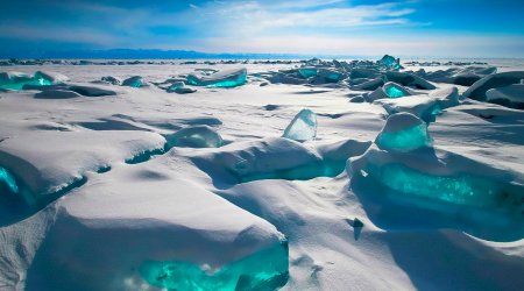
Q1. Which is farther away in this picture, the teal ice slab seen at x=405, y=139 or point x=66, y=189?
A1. teal ice slab seen at x=405, y=139

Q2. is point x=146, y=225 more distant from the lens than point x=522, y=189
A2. no

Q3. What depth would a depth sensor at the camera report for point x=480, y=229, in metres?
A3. 2.69

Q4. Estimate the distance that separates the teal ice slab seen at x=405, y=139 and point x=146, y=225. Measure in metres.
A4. 2.05

